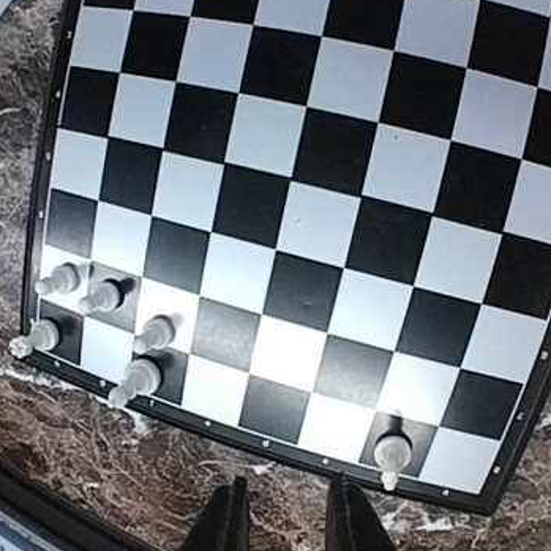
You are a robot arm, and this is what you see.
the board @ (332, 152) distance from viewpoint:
229 mm
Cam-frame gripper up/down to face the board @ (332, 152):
up
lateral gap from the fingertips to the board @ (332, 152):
right 19 mm
